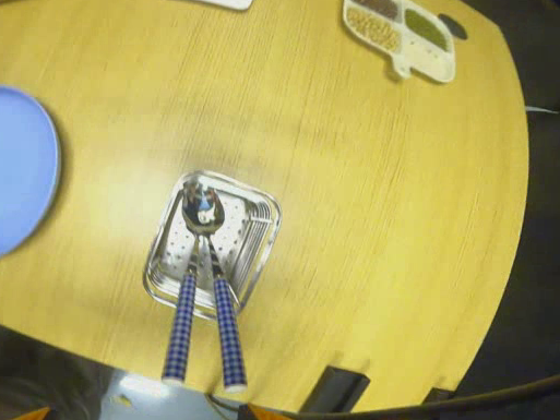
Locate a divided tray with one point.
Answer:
(400, 28)

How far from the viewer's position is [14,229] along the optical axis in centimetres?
27.9

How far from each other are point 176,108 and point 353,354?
337mm

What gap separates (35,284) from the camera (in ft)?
0.945

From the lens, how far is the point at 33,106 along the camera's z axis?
0.280 meters

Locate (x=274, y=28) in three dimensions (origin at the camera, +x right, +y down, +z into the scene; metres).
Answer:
(0.016, -0.236, 0.362)

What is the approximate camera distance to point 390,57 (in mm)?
389

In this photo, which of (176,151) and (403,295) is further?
(403,295)

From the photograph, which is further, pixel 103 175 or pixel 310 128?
pixel 310 128

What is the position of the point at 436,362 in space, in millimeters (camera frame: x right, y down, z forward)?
(210, 191, 378)

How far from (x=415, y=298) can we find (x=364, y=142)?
194 millimetres

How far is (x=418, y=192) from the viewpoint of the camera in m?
0.380

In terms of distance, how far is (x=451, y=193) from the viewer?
39.1 cm

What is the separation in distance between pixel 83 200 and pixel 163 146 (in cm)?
9.8

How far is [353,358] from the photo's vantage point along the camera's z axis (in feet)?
1.158

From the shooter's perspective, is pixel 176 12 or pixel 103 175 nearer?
pixel 103 175

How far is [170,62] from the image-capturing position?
33.4 centimetres

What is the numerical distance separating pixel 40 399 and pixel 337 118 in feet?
1.788
